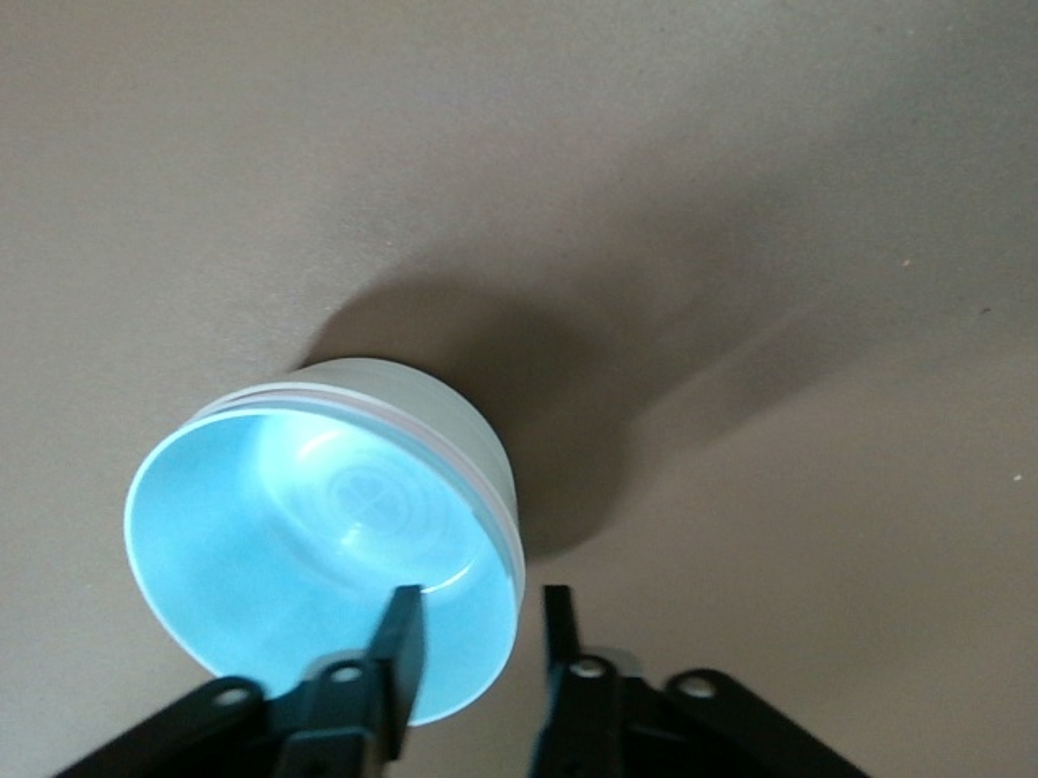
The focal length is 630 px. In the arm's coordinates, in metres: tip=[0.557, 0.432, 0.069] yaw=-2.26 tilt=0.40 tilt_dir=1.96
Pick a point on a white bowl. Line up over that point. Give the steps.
White bowl: at (448, 406)
Where the gripper would land: (508, 535)
Gap right in the picture ≈ -0.023 m
Gap up in the picture ≈ 0.033 m
Picture right, in the arm's axes = (cos(yaw), sin(yaw)) = (cos(-2.26), sin(-2.26)) = (-0.636, -0.772)
Picture up, in the arm's axes = (-sin(yaw), cos(yaw)) = (0.772, -0.636)
Move = gap right × picture right + gap up × picture up = -0.023 × (-0.636, -0.772) + 0.033 × (0.772, -0.636) = (0.040, -0.003) m
Target = tip + move = (0.557, 0.432) + (0.040, -0.003) = (0.597, 0.429) m
Length of the move = √(0.040² + (-0.003)²) = 0.040 m
Lined up to begin with (within 0.02 m)? 0.040 ≥ 0.02, so no
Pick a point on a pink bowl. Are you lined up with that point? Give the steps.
Pink bowl: at (435, 440)
Where the gripper would land: (508, 535)
Gap right in the picture ≈ -0.018 m
Gap up in the picture ≈ 0.039 m
Picture right, in the arm's axes = (cos(yaw), sin(yaw)) = (cos(-2.26), sin(-2.26)) = (-0.636, -0.772)
Picture up, in the arm's axes = (-sin(yaw), cos(yaw)) = (0.772, -0.636)
Move = gap right × picture right + gap up × picture up = -0.018 × (-0.636, -0.772) + 0.039 × (0.772, -0.636) = (0.042, -0.011) m
Target = tip + move = (0.557, 0.432) + (0.042, -0.011) = (0.599, 0.421) m
Length of the move = √(0.042² + (-0.011)²) = 0.043 m
Lined up (within 0.02 m)? 0.043 ≥ 0.02, so no
